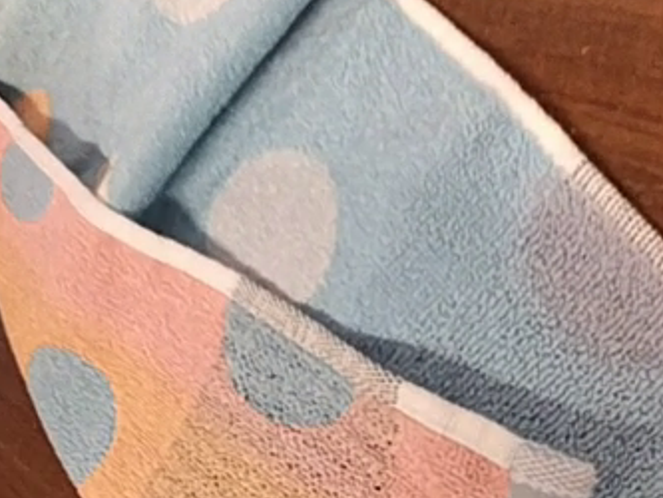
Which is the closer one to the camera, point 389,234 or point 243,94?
point 389,234

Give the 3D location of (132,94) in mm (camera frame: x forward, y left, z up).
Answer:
(209, 64, 50)

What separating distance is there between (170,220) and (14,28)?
0.130 meters

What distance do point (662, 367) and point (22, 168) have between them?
21.5 cm

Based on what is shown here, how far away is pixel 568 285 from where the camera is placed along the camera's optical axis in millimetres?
132

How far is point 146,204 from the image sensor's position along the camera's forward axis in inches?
7.71

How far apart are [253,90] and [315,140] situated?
0.030 metres

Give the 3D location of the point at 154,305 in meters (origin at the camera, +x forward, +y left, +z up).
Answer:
(0.184, 0.049, -0.015)

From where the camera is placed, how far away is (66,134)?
24.2 cm

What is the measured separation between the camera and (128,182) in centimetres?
19.2

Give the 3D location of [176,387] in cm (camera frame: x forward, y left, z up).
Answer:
(17.7, 4.2, -3.7)

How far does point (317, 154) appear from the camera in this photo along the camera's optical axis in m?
0.174

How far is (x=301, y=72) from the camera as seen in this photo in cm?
18.3

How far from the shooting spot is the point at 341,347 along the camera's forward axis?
15.3 cm

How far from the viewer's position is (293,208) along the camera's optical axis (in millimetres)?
175

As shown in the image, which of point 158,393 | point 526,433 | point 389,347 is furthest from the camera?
point 158,393

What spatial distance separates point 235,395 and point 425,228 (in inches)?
2.46

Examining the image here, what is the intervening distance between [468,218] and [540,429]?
0.049 meters

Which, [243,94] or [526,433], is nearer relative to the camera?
[526,433]

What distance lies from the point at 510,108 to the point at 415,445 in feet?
0.249

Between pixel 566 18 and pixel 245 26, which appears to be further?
pixel 245 26

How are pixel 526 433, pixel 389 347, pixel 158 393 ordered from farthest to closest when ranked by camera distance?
pixel 158 393, pixel 389 347, pixel 526 433

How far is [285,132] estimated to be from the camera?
0.597 feet
